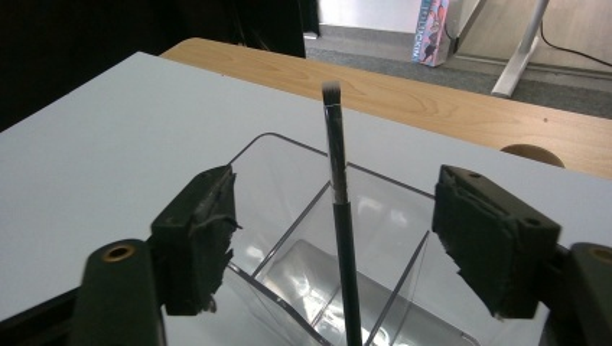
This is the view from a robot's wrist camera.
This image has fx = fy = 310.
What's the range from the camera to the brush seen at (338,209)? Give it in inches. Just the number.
5
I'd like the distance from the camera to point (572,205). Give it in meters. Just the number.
0.21
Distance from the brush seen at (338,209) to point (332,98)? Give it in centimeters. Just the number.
5
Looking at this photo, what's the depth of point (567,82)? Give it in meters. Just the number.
1.30
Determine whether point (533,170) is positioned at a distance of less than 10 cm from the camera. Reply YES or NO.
NO
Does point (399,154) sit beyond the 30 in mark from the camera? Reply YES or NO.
NO
